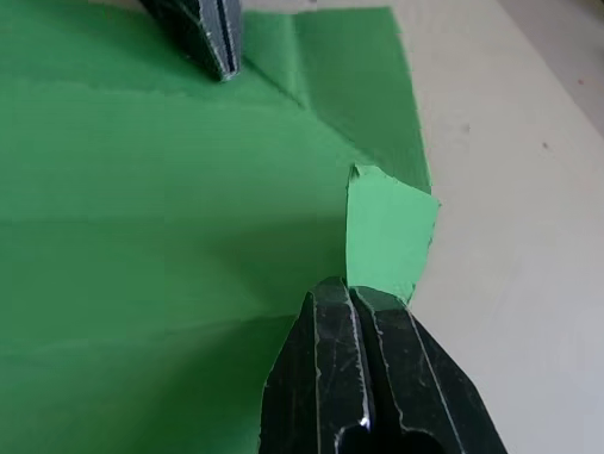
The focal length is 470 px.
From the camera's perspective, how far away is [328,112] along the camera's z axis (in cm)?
16.6

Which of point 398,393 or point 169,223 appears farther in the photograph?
point 169,223

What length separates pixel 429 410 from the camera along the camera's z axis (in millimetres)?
59

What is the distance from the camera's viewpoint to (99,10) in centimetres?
15.2

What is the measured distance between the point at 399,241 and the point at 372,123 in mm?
67

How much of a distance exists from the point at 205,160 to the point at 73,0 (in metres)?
0.070

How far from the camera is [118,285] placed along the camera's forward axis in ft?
0.344

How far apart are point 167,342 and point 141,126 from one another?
65 millimetres

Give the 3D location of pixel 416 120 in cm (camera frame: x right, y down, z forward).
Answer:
(4.5, -4.1, 18.1)

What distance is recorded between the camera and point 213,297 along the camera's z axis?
0.111 m

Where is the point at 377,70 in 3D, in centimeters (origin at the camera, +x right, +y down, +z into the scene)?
(3.0, -6.3, 18.7)

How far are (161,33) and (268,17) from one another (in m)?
0.042

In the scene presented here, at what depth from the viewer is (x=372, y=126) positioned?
17.1cm

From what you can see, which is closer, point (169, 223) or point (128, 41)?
point (169, 223)

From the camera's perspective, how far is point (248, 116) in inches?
6.03

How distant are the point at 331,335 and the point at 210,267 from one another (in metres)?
0.052

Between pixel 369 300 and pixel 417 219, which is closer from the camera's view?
pixel 369 300

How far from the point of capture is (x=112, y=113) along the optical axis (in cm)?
13.3

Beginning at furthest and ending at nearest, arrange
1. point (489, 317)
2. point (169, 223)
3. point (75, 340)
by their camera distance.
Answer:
point (489, 317) → point (169, 223) → point (75, 340)

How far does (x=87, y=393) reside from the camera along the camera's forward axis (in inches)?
3.61

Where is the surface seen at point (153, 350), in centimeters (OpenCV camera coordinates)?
(-3.2, 2.6, 10.0)

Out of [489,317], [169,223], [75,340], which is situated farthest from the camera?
[489,317]

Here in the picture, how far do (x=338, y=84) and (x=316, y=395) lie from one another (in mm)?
138
